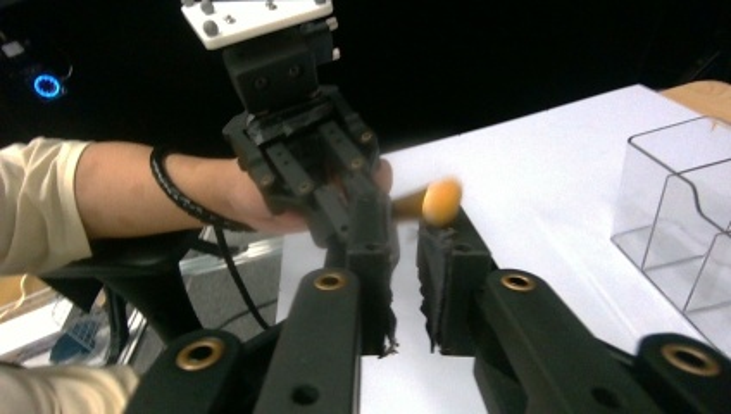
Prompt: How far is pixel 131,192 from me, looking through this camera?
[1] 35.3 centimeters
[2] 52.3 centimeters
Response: 1

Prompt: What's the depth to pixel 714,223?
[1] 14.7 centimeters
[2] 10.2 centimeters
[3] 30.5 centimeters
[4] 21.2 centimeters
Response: 4

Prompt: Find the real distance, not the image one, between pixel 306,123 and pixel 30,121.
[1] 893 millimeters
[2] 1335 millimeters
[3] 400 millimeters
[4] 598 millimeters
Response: 2

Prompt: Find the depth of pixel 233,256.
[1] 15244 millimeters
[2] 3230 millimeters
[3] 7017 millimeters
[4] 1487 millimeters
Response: 4

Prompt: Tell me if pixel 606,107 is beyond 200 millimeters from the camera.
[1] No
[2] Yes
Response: 2

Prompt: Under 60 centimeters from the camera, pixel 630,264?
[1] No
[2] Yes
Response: 2

